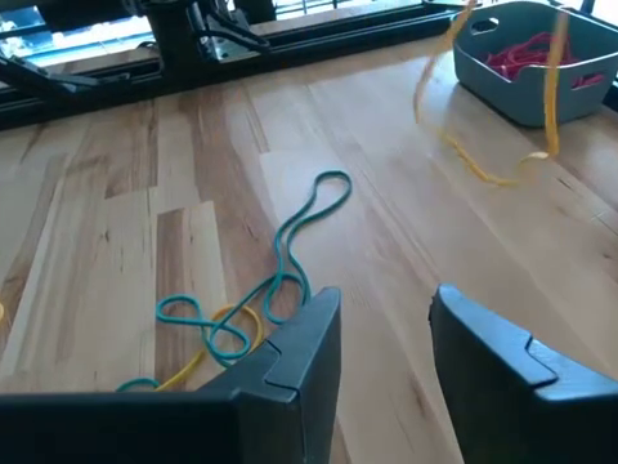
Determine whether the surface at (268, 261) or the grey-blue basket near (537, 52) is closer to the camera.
the surface at (268, 261)

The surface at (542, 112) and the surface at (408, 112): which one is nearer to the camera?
the surface at (542, 112)

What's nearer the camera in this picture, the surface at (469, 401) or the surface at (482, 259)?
the surface at (469, 401)

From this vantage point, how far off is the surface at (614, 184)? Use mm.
282 millimetres

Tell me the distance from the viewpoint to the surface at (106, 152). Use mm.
421 millimetres

